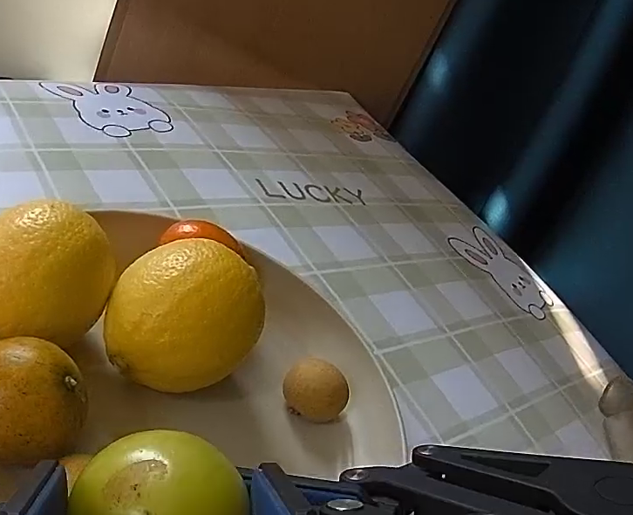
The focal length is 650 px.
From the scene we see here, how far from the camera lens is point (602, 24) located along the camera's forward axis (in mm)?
541

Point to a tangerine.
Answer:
(200, 233)

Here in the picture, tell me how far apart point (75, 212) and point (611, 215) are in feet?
1.515

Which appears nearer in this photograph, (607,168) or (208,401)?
(208,401)

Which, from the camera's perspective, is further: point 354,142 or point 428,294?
point 354,142

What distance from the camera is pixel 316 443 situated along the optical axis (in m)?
0.268

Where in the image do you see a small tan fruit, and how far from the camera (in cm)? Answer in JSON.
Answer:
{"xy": [315, 390], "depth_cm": 26.9}

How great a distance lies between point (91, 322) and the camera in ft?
0.744

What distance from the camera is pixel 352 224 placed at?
0.438 meters

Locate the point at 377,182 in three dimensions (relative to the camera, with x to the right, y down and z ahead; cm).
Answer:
(4.9, -5.8, 51.2)

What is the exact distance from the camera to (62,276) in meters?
0.212

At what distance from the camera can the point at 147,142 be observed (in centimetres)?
40.9

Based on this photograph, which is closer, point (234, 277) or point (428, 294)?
point (234, 277)

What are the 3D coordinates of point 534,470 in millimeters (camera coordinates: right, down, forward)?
(63, 57, 169)

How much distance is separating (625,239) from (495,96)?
0.200 m

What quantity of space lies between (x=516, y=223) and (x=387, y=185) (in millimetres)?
192

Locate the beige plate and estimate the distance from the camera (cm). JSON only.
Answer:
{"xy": [256, 423], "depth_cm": 26.3}

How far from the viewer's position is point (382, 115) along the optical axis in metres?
0.703

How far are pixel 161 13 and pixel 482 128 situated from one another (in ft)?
1.108

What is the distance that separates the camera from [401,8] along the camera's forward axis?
0.628m
